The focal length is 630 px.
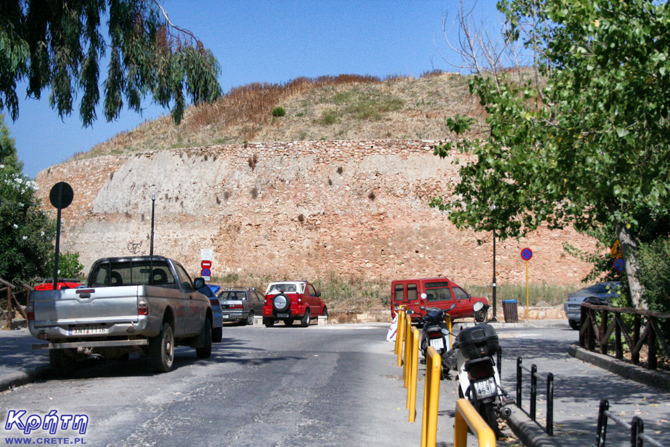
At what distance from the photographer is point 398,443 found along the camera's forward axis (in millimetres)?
6172

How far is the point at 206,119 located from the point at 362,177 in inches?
763

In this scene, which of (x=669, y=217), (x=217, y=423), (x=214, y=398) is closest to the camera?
(x=217, y=423)

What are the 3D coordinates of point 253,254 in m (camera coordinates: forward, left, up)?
(41.47, 5.34, -2.06)

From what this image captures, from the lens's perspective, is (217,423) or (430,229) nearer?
(217,423)

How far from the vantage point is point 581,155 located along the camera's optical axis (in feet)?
27.6

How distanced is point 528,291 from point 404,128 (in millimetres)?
19165

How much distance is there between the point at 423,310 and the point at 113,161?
3856cm

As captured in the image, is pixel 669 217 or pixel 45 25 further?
pixel 669 217

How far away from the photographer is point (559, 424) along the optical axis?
6.81 metres

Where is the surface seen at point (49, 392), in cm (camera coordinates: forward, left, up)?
(885, 400, -236)

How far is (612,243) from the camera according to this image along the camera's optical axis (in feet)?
61.7

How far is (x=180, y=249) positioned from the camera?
140 ft

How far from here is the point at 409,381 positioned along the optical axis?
8141 millimetres

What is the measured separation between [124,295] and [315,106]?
1793 inches

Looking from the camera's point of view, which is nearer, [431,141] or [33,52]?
[33,52]

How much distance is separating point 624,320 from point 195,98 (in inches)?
367

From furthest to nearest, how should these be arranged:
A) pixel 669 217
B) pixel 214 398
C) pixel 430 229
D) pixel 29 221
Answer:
pixel 430 229 > pixel 29 221 > pixel 669 217 > pixel 214 398

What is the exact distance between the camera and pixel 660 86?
7250 millimetres

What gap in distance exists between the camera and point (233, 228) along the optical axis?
4191cm

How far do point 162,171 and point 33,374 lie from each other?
35.4 m

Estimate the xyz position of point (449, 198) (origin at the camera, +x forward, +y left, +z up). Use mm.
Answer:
(41094, -7420, 1654)

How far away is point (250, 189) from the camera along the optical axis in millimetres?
42062
